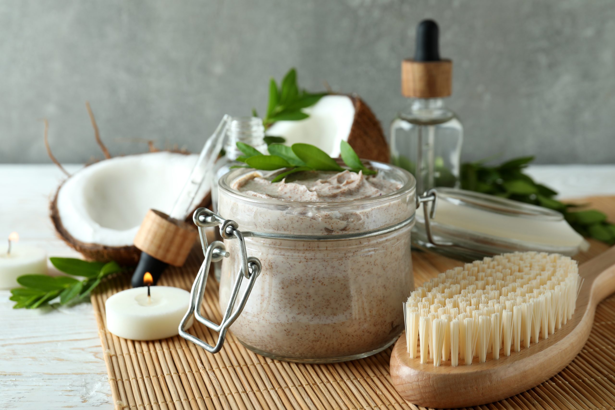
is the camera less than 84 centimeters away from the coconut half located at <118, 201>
Yes.

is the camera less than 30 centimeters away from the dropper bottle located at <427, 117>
No.

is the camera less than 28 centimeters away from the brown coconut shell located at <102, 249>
No.

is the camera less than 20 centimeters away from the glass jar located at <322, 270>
No.

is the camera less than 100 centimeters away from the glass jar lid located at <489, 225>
Yes.

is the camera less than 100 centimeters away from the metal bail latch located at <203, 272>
Yes.

